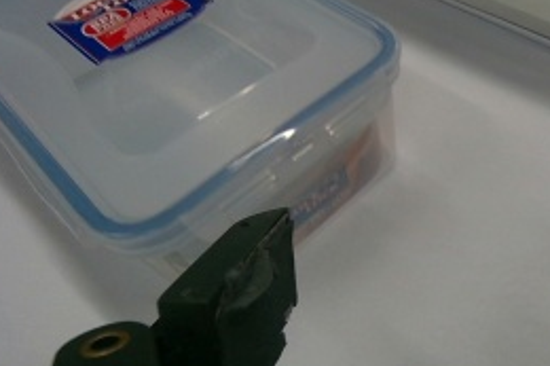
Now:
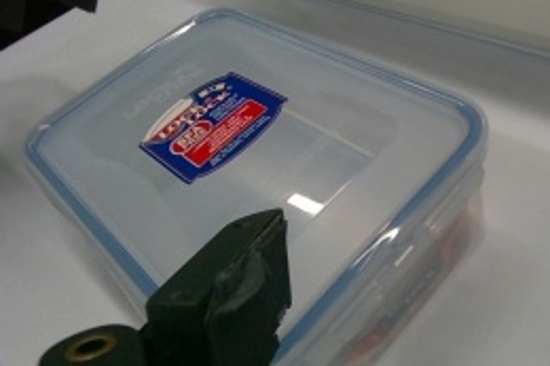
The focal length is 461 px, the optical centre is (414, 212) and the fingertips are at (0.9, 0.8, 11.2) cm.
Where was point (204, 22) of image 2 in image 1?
out of view
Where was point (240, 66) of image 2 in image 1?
out of view
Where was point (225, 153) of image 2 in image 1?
[140, 41]
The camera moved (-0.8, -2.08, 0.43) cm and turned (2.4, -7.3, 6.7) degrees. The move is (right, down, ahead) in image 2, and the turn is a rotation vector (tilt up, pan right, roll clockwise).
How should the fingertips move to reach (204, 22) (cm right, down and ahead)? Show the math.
In image 1: out of view, so can't triangulate
Depth by eye ≈ 24.3 cm
Right of the camera ≈ -11.2 cm
Down from the camera ≈ -10.2 cm
Offset = (right, down, depth) - fingertips = (-11.2, -10.2, 24.3) - (0.9, 0.8, 11.2) = (-12.1, -11.0, 13.1) cm
Between the fingers? no
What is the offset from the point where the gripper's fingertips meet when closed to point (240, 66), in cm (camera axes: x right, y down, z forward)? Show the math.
In image 1: out of view, so can't triangulate
Depth by eye ≈ 21.9 cm
Right of the camera = (x - centre x) × depth / focal length = (240 - 414) × 21.9 / 461 = -8.3 cm
Down from the camera = (y - centre y) × depth / focal length = (66 - 212) × 21.9 / 461 = -6.9 cm
Offset = (right, down, depth) - fingertips = (-8.3, -6.9, 21.9) - (0.9, 0.8, 11.2) = (-9.2, -7.7, 10.7) cm
Between the fingers? no
